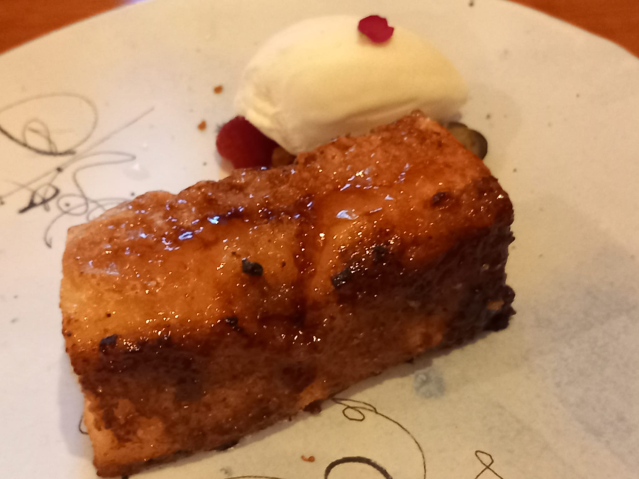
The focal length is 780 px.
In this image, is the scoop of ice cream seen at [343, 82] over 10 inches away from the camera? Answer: No
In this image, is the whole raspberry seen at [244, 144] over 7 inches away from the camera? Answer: Yes
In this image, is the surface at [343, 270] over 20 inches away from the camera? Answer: No
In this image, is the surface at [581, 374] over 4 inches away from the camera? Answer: Yes
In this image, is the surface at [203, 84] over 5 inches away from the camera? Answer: Yes
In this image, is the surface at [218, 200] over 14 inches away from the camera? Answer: No
